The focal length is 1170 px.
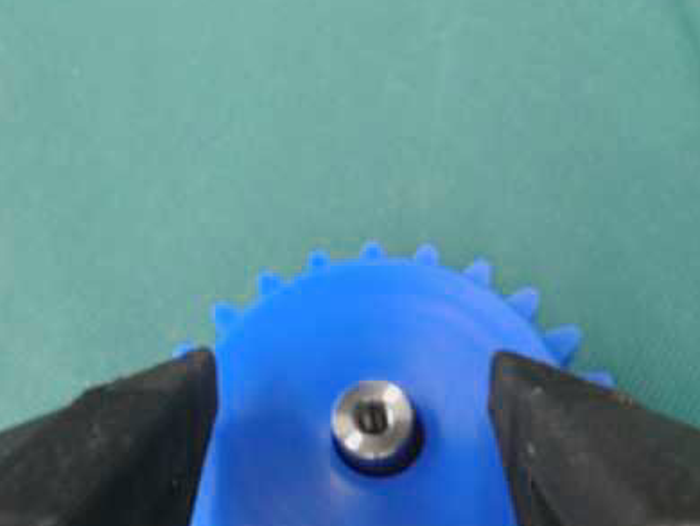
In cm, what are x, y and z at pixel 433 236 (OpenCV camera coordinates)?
(1.7, -0.5, 23.7)

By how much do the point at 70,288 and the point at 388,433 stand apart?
3.72 inches

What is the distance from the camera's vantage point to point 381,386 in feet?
0.561

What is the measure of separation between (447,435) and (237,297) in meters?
0.074

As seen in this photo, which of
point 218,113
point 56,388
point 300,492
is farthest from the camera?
point 218,113

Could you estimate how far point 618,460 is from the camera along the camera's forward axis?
0.361 feet

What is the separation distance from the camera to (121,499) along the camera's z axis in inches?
4.46

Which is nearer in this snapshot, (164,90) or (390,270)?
(390,270)

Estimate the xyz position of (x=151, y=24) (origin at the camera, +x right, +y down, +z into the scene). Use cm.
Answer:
(-4.4, -5.3, 26.5)

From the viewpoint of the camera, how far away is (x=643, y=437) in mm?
115

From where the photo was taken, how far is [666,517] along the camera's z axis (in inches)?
3.78

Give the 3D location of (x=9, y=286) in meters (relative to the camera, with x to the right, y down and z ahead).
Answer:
(-0.069, 0.005, 0.237)

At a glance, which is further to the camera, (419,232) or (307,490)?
(419,232)

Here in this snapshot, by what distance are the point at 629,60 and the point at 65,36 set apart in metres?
0.124

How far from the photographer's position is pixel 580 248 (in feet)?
0.767

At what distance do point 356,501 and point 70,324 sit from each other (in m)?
0.089

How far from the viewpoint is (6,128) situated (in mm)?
254

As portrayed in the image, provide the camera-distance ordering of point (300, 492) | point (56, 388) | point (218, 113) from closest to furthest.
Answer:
point (300, 492)
point (56, 388)
point (218, 113)

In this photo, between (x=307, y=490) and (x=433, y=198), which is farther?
(x=433, y=198)

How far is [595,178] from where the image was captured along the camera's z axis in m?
0.241

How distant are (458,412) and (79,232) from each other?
0.103 m

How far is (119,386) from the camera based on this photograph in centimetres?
13.4

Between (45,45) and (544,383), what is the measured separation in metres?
0.168
